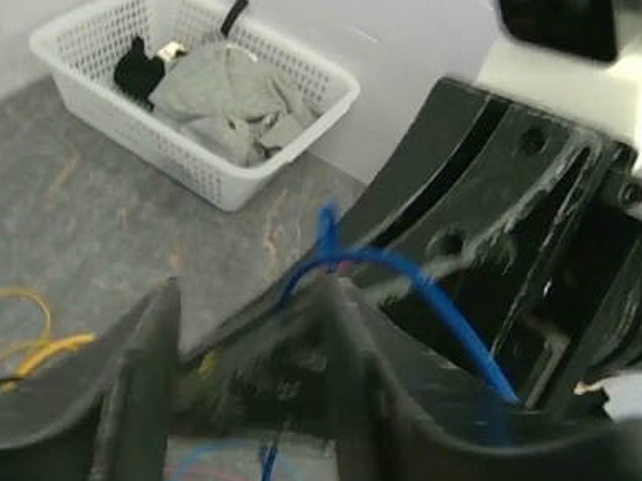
What depth does the camera see point 257,22 at, in millimeters? Answer in JSON.

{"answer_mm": 858}

Can you tell how far point 287,365 is from the camera, in millimeters? Answer in JSON.

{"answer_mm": 161}

What's the distance between point 191,395 and point 287,365, in millimeters? Answer in JSON.

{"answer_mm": 25}

distance camera point 495,228
(Unit: millimeters) Answer in JSON.

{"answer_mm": 162}

Checking: how far is point 342,289 from point 257,22, in millimeters? Answer in JSON.

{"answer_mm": 791}

